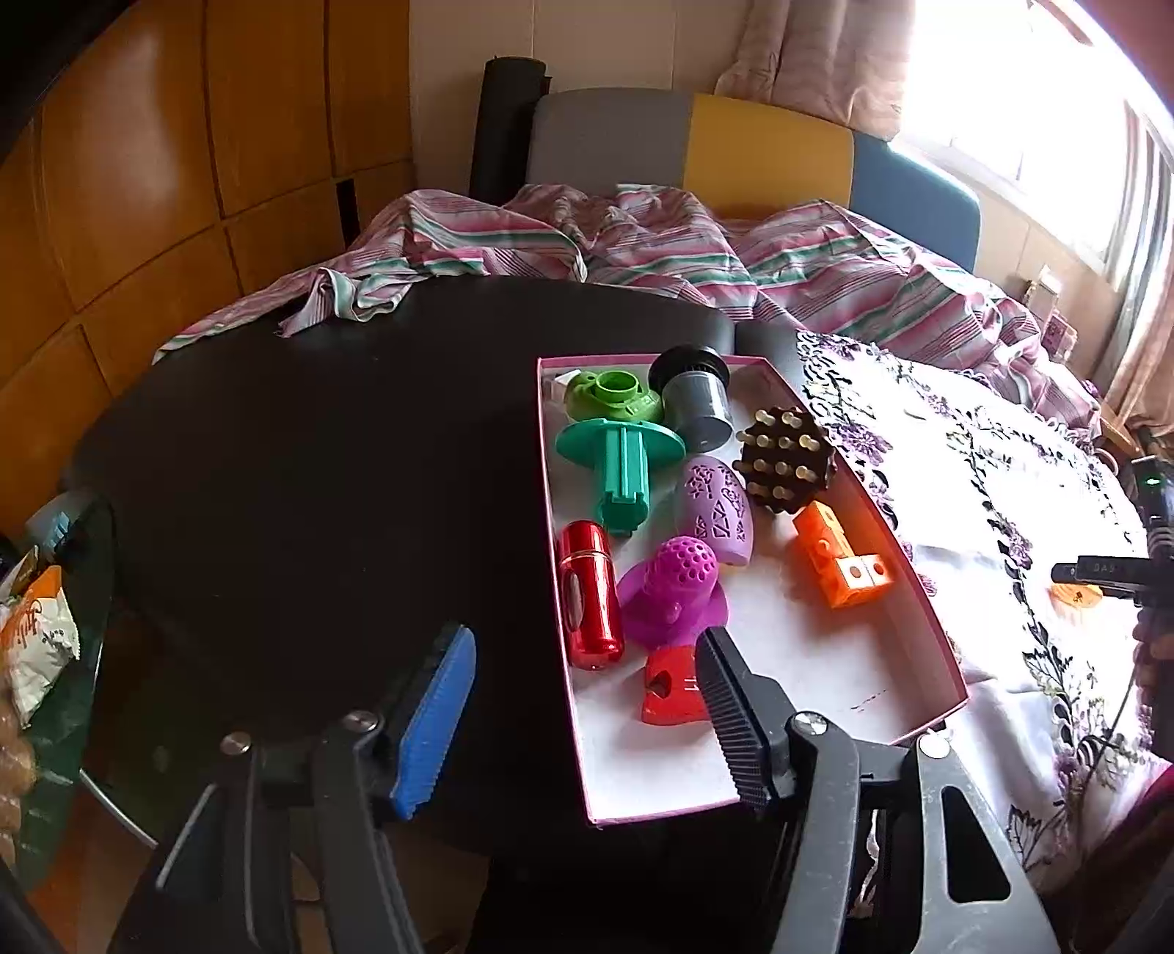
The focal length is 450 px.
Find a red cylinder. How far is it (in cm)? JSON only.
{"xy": [593, 634], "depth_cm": 18.5}
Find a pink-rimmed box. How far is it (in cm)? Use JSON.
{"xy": [878, 667], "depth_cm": 19.1}
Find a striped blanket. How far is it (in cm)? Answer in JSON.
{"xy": [817, 266], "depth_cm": 61.4}
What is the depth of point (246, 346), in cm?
45.0
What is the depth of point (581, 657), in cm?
18.3
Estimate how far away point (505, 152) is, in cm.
86.3
